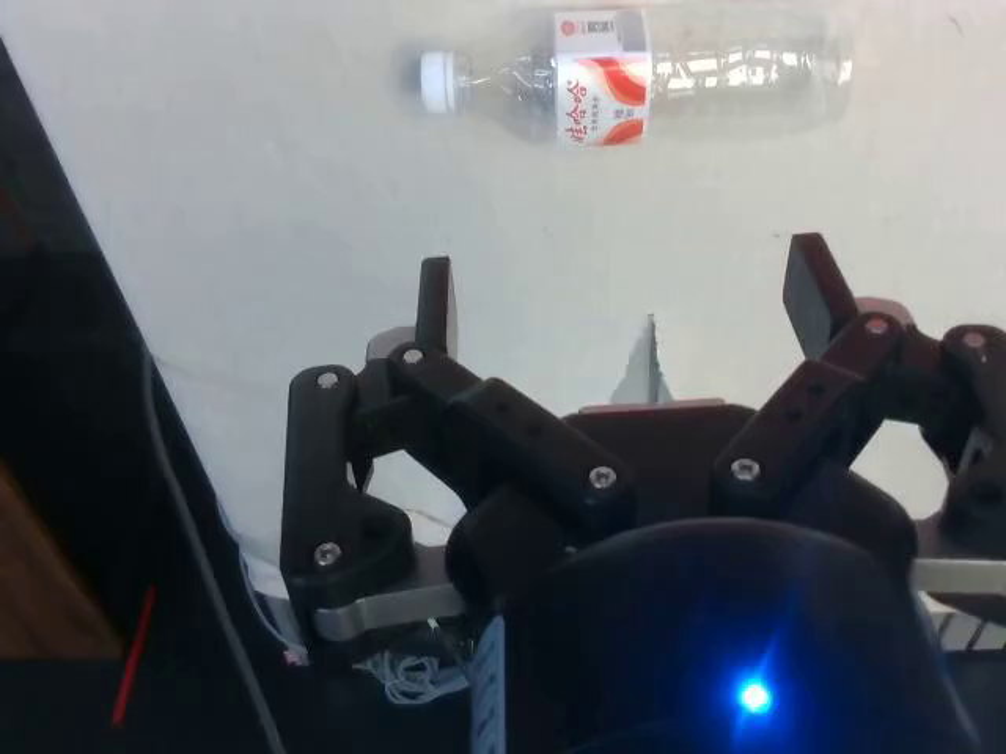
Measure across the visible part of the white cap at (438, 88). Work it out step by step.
Actual size ≈ 3.1 cm
Edges: (438, 51), (438, 112)
Apparent size = 112 - 51 = 61 px
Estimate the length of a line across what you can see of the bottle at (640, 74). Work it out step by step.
Actual size ≈ 22.6 cm
Edges: (421, 86), (851, 64)
Apparent size = sqrt((851 - 421)^2 + (86 - 64)^2) = 431 px
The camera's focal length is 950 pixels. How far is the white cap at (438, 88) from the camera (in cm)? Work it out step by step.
Depth = focal length * actual size / apparent size = 950 * 3.1 / 61 = 48.3 cm
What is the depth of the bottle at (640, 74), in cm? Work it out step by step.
Depth = focal length * actual size / apparent size = 950 * 22.6 / 431 = 49.8 cm
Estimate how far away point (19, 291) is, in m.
1.386
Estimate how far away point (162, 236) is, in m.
0.645
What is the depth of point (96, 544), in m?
1.287
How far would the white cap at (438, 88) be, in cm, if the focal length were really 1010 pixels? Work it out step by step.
Depth = focal length * actual size / apparent size = 1010 * 3.1 / 61 = 51.3 cm
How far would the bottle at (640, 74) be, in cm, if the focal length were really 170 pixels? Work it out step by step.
Depth = focal length * actual size / apparent size = 170 * 22.6 / 431 = 8.9 cm
